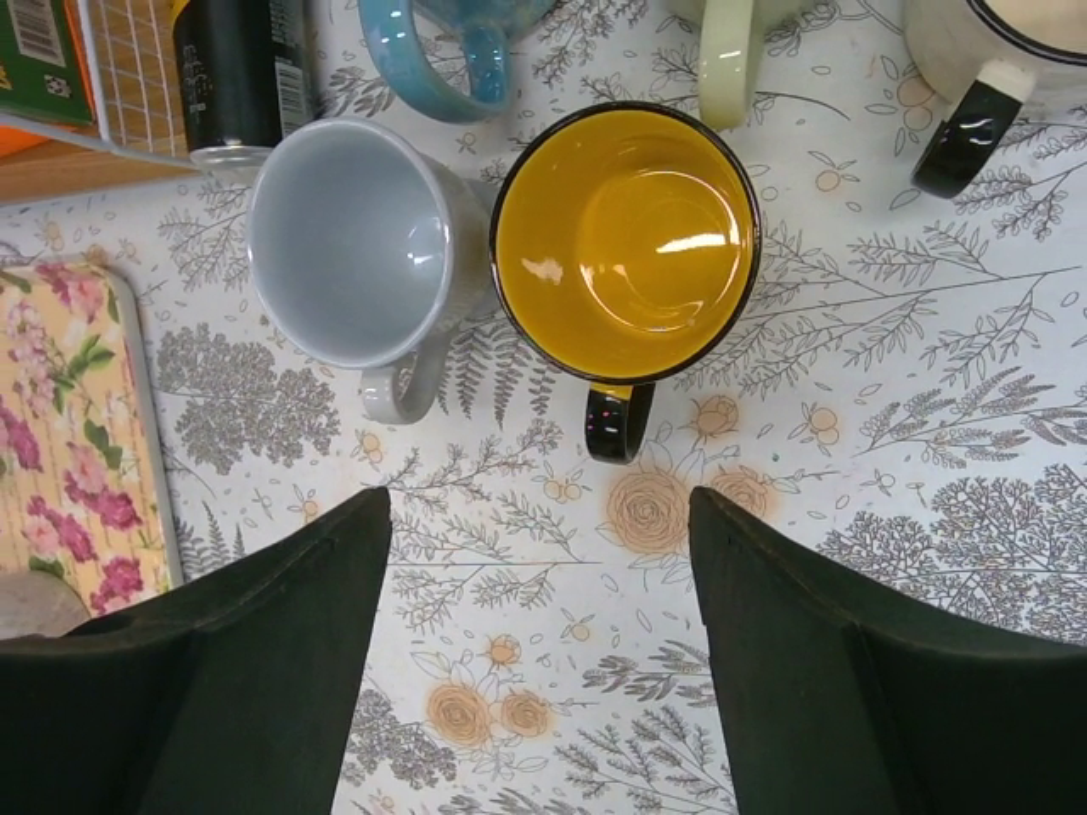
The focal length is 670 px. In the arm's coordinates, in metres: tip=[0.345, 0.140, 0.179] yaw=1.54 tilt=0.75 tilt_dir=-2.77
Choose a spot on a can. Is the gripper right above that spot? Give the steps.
Can: at (243, 67)
Where the gripper would land: (632, 419)
Error right in the picture ≈ -0.177 m
Error up in the picture ≈ 0.140 m
Picture right, in the arm's axes = (cos(yaw), sin(yaw)) = (cos(1.54), sin(1.54)) = (0.031, 1.000)
Picture up, in the arm's axes = (-sin(yaw), cos(yaw)) = (-1.000, 0.031)
Move = error right × picture right + error up × picture up = -0.177 × (0.031, 1.000) + 0.140 × (-1.000, 0.031) = (-0.145, -0.173) m
Target = tip + move = (0.345, 0.140) + (-0.145, -0.173) = (0.200, -0.033) m
Distance to move = √((-0.145)² + (-0.173)²) = 0.226 m
Lined up (within 0.02 m)? 0.226 ≥ 0.02, so no
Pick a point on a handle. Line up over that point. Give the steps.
Handle: at (963, 143)
Where the gripper would land: (632, 419)
Error right in the picture ≈ 0.093 m
Error up in the picture ≈ 0.087 m
Picture right, in the arm's axes = (cos(yaw), sin(yaw)) = (cos(1.54), sin(1.54)) = (0.031, 1.000)
Picture up, in the arm's axes = (-sin(yaw), cos(yaw)) = (-1.000, 0.031)
Move = error right × picture right + error up × picture up = 0.093 × (0.031, 1.000) + 0.087 × (-1.000, 0.031) = (-0.084, 0.096) m
Target = tip + move = (0.345, 0.140) + (-0.084, 0.096) = (0.261, 0.236) m
Distance to move = √((-0.084)² + 0.096²) = 0.128 m
Lined up before the move (within 0.02 m)? 0.128 ≥ 0.02, so no
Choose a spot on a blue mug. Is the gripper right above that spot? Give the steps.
Blue mug: at (484, 24)
Where the gripper would land: (632, 419)
Error right in the picture ≈ -0.072 m
Error up in the picture ≈ 0.150 m
Picture right, in the arm's axes = (cos(yaw), sin(yaw)) = (cos(1.54), sin(1.54)) = (0.031, 1.000)
Picture up, in the arm's axes = (-sin(yaw), cos(yaw)) = (-1.000, 0.031)
Move = error right × picture right + error up × picture up = -0.072 × (0.031, 1.000) + 0.150 × (-1.000, 0.031) = (-0.152, -0.067) m
Target = tip + move = (0.345, 0.140) + (-0.152, -0.067) = (0.193, 0.073) m
Distance to move = √((-0.152)² + (-0.067)²) = 0.166 m
Lined up (within 0.02 m)? 0.166 ≥ 0.02, so no
